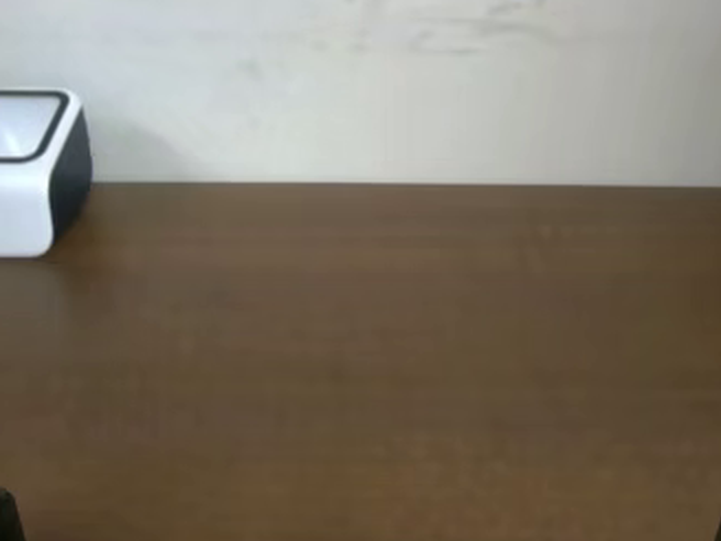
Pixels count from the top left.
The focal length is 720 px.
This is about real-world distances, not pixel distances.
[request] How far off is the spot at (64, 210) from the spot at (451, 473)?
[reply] Roughly 36.1 centimeters.
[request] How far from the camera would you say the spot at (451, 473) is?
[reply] Roughly 33.2 centimeters.
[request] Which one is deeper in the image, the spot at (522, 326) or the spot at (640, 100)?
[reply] The spot at (640, 100), by depth.
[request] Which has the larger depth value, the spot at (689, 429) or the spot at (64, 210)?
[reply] The spot at (64, 210) is deeper.
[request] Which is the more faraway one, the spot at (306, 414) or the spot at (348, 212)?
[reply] The farther one is the spot at (348, 212).
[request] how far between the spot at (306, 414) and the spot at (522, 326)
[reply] They're about 15.2 centimeters apart.
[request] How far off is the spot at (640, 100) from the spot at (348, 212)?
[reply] Roughly 27.1 centimeters.
